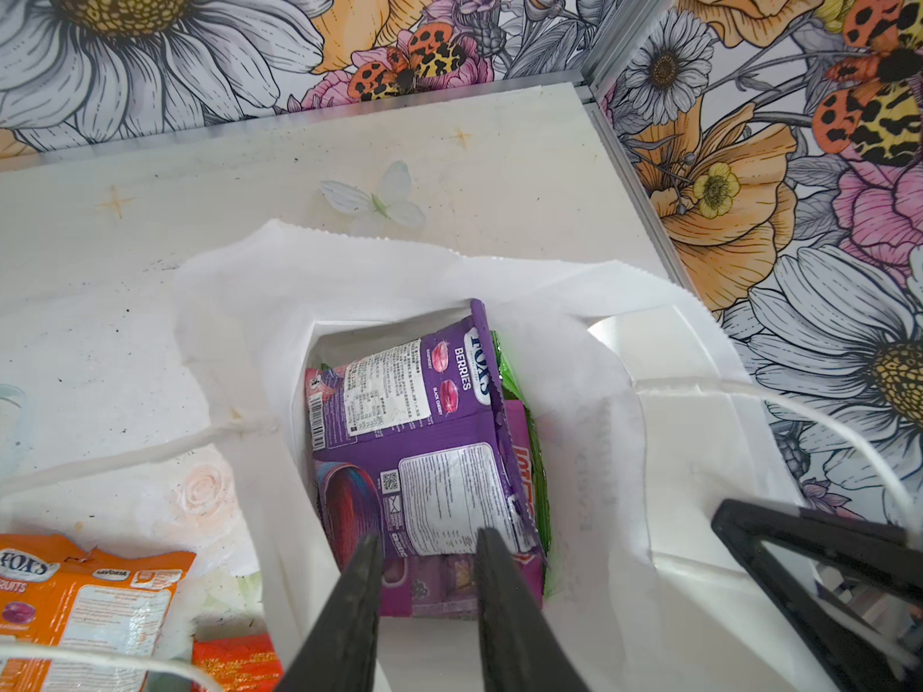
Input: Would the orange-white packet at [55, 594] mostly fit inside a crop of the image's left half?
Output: yes
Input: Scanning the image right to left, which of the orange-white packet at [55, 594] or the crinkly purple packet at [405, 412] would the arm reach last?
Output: the orange-white packet
